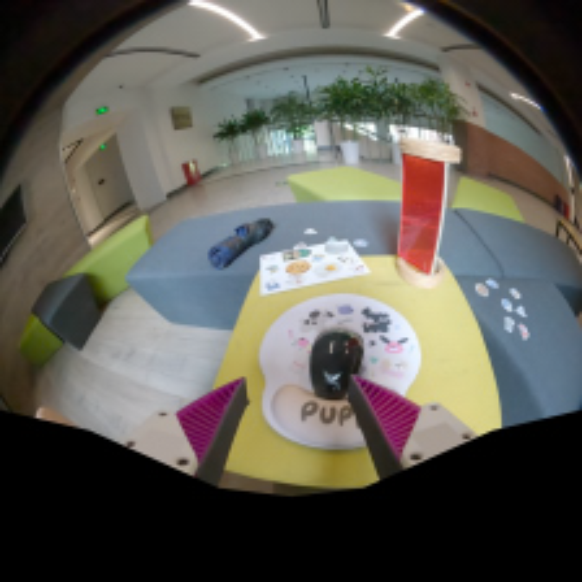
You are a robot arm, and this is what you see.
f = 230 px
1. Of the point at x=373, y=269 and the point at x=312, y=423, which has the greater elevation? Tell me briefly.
The point at x=312, y=423 is higher.
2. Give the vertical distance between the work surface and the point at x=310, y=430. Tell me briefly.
Its height is 0.7 inches.
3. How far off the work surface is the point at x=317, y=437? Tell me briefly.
It's 0.7 inches up.
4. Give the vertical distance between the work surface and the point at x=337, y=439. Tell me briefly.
It's 0.8 inches up.
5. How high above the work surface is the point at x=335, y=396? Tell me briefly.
Its height is 0.8 inches.
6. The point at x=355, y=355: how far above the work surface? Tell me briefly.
Its height is 1.4 inches.
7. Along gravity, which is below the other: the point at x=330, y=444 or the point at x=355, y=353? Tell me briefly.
The point at x=330, y=444 is lower.
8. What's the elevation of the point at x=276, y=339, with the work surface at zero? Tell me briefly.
It's 0.0 inches up.
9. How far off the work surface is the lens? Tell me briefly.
The camera is at 10.6 inches.
